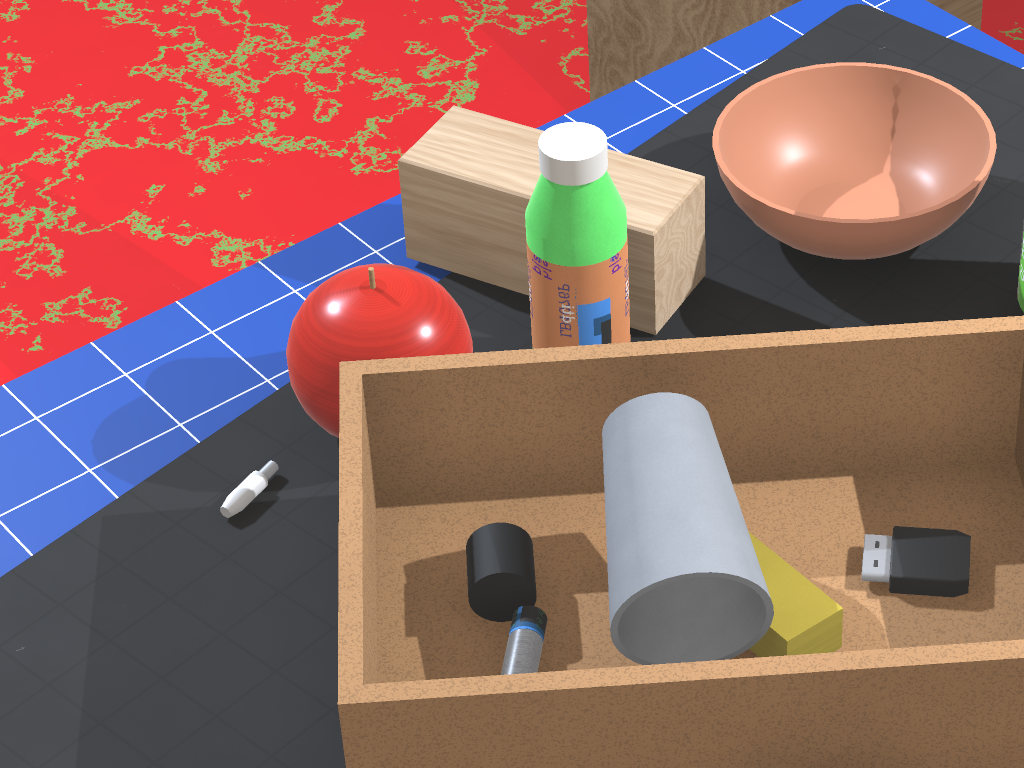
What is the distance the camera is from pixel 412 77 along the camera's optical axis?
2.973 metres

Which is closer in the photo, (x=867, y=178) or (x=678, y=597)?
(x=678, y=597)

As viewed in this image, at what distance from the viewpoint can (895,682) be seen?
3.272 ft

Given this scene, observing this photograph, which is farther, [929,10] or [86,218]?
[86,218]

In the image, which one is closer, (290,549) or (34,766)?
(34,766)

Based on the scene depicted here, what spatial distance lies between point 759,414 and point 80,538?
0.987ft

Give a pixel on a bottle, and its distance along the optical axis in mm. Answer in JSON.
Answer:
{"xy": [576, 243], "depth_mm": 1180}

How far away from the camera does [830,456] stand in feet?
3.870

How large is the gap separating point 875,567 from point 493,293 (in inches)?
10.44

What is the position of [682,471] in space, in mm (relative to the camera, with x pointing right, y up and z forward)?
(68, -35, 1076)

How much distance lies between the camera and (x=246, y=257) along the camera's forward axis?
2.733 metres

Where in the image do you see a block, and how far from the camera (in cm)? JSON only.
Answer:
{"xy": [490, 196], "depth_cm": 126.8}

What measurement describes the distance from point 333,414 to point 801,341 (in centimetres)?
20.7

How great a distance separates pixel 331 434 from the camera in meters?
1.202

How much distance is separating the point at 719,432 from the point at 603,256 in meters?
0.094

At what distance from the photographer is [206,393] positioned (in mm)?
1256

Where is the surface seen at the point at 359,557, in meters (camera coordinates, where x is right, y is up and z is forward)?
(-0.059, -0.068, 1.051)

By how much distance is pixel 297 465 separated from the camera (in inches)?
47.61

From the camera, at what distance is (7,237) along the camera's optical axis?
278.0cm
